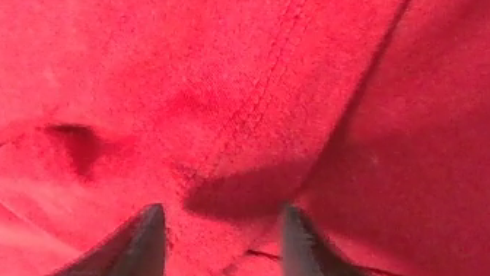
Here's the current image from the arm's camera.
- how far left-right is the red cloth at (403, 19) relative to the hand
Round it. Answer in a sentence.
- The lateral shift required before the jaws line up with the red cloth at (403, 19) is 4 cm to the right.
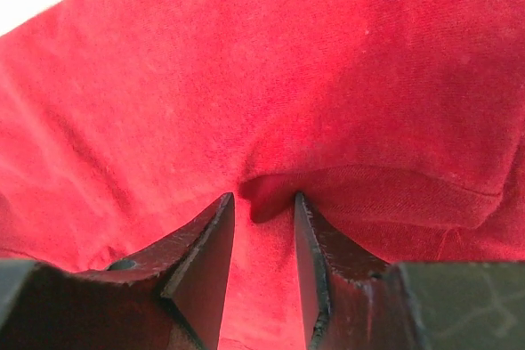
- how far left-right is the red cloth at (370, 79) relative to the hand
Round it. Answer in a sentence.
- The lateral shift required before the jaws line up with the red cloth at (370, 79) is 4 cm to the right.
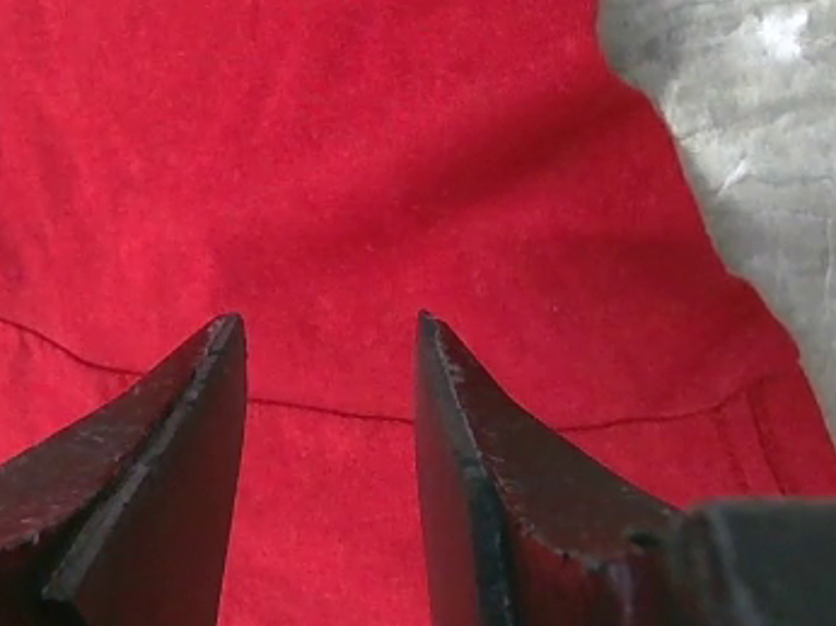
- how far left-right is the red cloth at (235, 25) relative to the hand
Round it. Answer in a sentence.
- The lateral shift required before the jaws line up with the red cloth at (235, 25) is 2 cm to the left.
